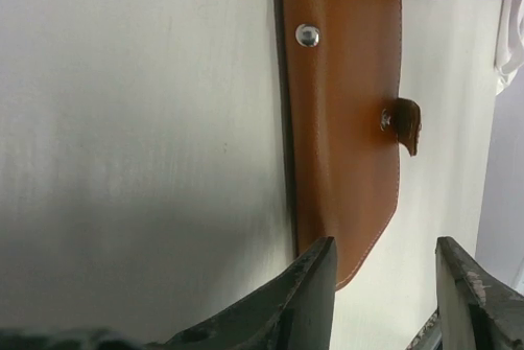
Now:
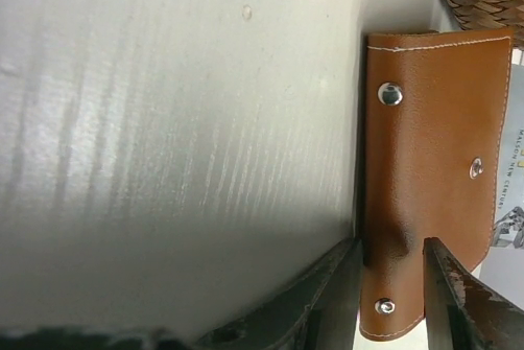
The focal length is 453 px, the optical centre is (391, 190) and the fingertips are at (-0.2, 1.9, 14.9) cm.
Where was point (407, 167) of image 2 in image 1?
[326, 112]
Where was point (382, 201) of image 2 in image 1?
[309, 142]
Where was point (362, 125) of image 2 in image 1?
[284, 69]
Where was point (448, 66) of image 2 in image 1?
[353, 12]
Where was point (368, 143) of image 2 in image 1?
[291, 87]
